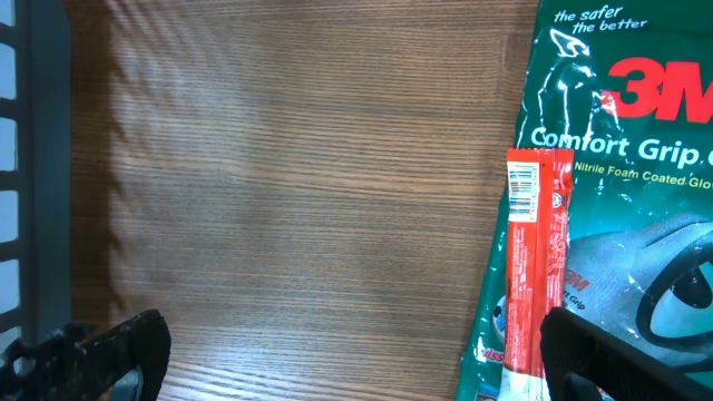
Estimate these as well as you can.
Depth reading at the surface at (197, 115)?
22.6 cm.

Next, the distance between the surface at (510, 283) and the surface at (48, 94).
28.9 cm.

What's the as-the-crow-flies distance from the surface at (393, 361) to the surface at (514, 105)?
17.0 cm.

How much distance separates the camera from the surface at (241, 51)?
22.1 cm.

